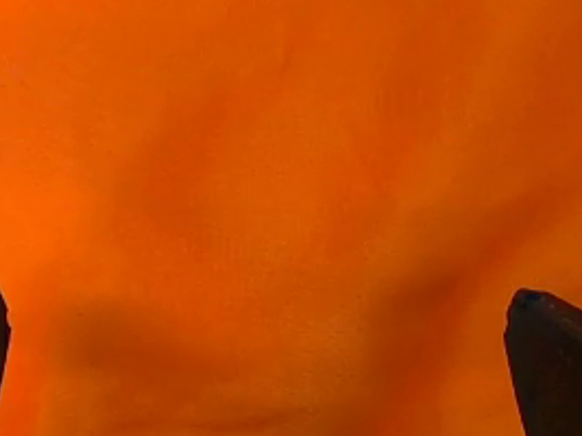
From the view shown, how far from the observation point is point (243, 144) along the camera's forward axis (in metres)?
0.174

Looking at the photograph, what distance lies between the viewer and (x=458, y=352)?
7.22 inches

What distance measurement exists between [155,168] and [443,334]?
0.228ft

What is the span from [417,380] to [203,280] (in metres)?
0.050

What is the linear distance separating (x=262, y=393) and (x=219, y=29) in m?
0.076

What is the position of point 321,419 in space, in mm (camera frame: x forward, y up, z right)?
(185, -43, 6)

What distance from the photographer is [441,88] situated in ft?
0.560

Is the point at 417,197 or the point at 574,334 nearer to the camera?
the point at 574,334

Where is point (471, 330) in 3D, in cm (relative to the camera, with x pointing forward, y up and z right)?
(18.3, -2.3, 3.8)

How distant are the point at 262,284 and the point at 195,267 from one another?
0.047 feet

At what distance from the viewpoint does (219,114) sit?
17.3 centimetres

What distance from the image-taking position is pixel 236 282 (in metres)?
0.179

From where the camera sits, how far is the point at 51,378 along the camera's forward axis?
18.1 cm

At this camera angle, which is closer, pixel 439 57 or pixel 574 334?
pixel 574 334

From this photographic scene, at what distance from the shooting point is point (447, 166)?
17.3cm

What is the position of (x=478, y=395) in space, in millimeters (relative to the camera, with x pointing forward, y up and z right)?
(183, -37, 39)

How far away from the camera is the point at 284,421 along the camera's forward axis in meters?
0.184

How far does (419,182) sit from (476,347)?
3.8 cm

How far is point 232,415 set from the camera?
0.184 meters

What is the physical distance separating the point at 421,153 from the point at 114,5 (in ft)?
0.224
